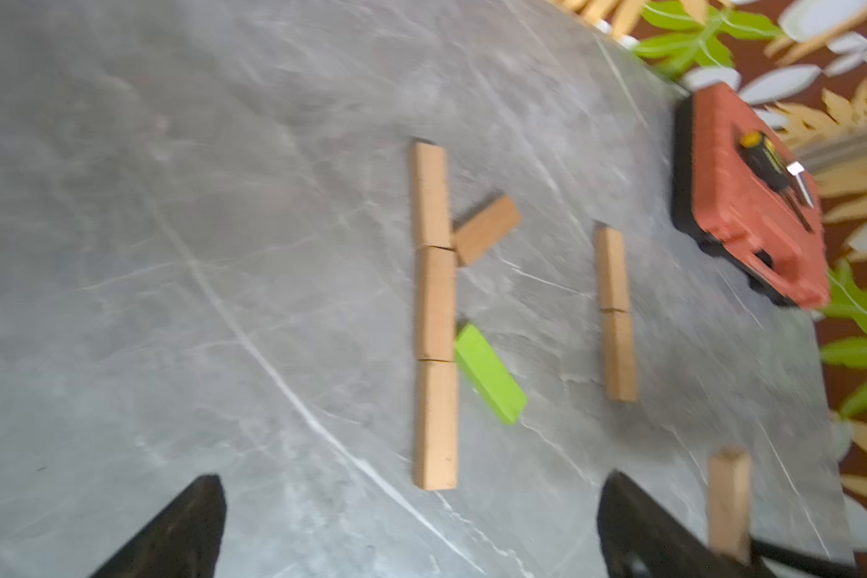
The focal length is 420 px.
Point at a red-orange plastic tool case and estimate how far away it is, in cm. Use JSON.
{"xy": [740, 220], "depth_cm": 46.2}
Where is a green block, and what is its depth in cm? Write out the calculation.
Pixel: (484, 368)
Endpoints: (459, 333), (518, 417)
Size in pixels = sqrt((518 - 459)^2 + (417 - 333)^2) = 103 px
Actual size: about 7.7 cm
Depth = focal length * actual size / size in pixels = 420 * 7.7 / 103 = 31.4 cm
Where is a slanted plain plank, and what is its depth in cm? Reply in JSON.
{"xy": [496, 220], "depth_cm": 34.2}
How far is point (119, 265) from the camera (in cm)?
21.9
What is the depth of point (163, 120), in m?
0.243
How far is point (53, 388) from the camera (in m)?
0.197
